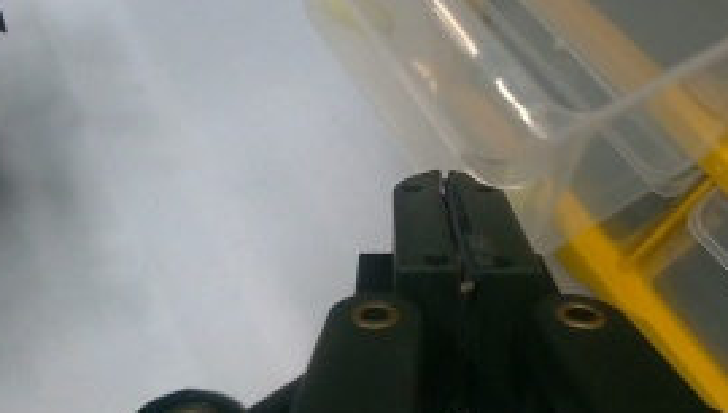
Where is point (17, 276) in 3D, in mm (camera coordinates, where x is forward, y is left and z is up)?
(290, 168, -34)

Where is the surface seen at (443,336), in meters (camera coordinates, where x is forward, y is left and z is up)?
(0.081, -0.011, -0.018)

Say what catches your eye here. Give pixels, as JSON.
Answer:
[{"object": "clear drawer", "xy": [448, 44]}]

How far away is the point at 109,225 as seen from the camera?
301 millimetres

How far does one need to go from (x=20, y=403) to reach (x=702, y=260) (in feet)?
0.94

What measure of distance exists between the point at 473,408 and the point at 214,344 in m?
0.21

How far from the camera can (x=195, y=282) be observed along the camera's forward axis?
0.29 metres

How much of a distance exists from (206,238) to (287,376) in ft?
0.26

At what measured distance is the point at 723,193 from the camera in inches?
6.96

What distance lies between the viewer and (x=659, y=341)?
243mm

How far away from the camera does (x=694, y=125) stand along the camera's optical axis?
126 mm

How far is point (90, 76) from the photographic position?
1.129 ft

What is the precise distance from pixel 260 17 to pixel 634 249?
0.25 meters

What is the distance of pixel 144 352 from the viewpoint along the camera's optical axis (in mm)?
272

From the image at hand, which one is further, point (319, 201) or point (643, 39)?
point (319, 201)

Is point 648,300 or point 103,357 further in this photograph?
point 103,357

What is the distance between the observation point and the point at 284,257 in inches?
11.41

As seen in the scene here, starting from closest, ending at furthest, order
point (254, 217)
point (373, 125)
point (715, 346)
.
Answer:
point (715, 346) < point (254, 217) < point (373, 125)
